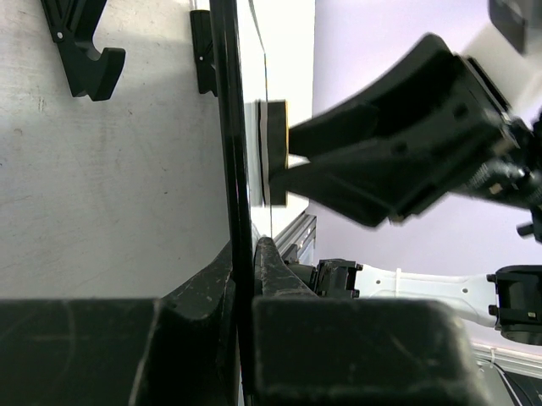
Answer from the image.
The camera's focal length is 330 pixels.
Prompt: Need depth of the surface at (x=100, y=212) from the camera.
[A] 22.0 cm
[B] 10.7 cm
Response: A

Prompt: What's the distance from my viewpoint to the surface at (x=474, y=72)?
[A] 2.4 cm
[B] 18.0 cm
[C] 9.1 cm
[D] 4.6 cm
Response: B

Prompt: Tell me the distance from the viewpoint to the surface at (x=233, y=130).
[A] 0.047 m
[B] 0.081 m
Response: B

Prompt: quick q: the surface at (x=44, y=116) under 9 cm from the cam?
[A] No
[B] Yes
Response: A

